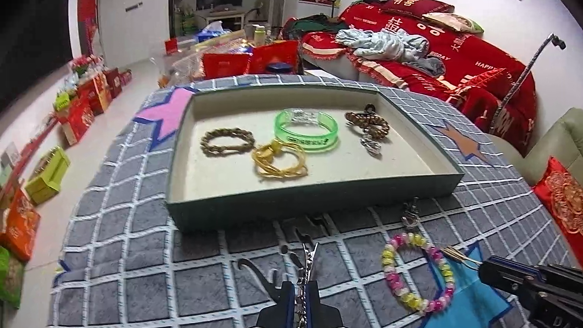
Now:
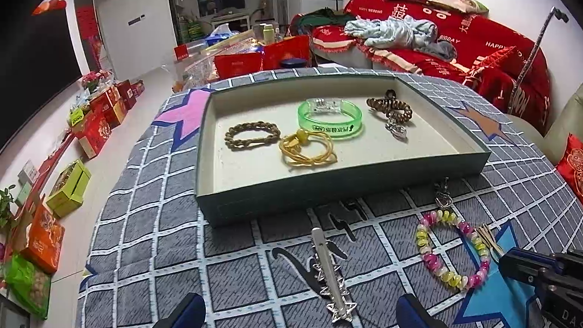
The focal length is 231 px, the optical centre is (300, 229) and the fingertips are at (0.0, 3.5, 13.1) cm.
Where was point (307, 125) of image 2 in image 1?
[282, 136]
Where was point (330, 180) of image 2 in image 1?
[299, 193]
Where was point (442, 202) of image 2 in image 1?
[409, 221]
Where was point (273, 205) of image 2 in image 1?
[240, 215]
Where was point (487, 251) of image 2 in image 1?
[453, 276]
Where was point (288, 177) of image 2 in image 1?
[257, 190]
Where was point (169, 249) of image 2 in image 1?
[138, 252]
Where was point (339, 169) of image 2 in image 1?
[308, 184]
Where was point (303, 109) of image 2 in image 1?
[280, 119]
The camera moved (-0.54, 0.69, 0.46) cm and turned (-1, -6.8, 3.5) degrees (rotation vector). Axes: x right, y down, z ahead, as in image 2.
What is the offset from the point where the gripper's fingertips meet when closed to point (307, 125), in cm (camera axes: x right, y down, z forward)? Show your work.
Match in image 1: (282, 136)
Lens distortion: small
Without the rotation = (282, 136) rotated by (1, 6.8, -3.5) degrees = (304, 132)
Parallax in y = 132 - 125 = 7 px, too small to triangulate
Depth ≈ 22.9 cm
Right of the camera ≈ 0.8 cm
Down from the camera ≈ -11.1 cm
Offset = (right, down, depth) - fingertips = (0.8, -11.1, 22.9) - (0.0, 3.5, 13.1) = (0.8, -14.6, 9.8) cm
Would the fingertips close on that exact spot? no
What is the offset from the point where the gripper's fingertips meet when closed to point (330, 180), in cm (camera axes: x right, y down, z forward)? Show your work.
Match in image 1: (299, 193)
Lens distortion: too large to triangulate
Depth ≈ 15.7 cm
Right of the camera = (x - centre x) · depth / focal length = (330 - 300) · 15.7 / 231 = 2.0 cm
Down from the camera = (y - centre y) · depth / focal length = (180 - 229) · 15.7 / 231 = -3.3 cm
Offset = (right, down, depth) - fingertips = (2.0, -3.3, 15.7) - (0.0, 3.5, 13.1) = (2.0, -6.8, 2.6) cm
Would the fingertips close on that exact spot? no
